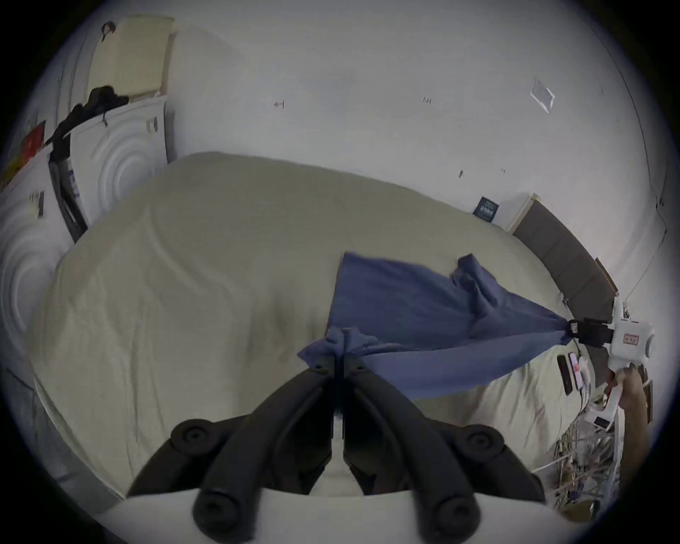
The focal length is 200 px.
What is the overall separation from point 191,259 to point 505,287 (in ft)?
2.803

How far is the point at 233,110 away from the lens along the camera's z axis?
66.5cm

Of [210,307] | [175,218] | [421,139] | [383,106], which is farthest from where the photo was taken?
[421,139]

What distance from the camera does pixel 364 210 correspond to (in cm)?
60.5

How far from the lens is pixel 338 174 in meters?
0.826

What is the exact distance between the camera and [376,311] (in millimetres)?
329

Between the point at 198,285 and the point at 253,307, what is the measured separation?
10.9 cm

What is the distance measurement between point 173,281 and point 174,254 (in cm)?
7.1

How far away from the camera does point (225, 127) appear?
72.1cm

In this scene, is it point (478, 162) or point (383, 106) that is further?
point (478, 162)

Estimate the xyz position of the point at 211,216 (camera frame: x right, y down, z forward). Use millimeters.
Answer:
(-309, -137, 408)

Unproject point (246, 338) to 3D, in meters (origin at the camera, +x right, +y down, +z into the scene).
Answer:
(-0.131, 0.091, 0.251)

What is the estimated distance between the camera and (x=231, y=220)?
1.356 feet

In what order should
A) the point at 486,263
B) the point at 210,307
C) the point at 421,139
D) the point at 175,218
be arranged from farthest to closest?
the point at 421,139 > the point at 486,263 > the point at 175,218 > the point at 210,307

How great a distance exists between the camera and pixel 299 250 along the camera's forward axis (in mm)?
398

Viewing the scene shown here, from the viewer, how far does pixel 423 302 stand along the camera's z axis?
361 millimetres

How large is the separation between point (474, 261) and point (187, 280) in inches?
25.48

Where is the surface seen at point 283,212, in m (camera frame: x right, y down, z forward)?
(-0.146, -0.155, 0.486)

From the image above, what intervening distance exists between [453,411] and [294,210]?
55.3 centimetres

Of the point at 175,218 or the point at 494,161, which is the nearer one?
the point at 175,218

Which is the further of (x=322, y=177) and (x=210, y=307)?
(x=322, y=177)

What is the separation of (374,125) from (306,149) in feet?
1.134

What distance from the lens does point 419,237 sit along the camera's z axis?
0.572 meters
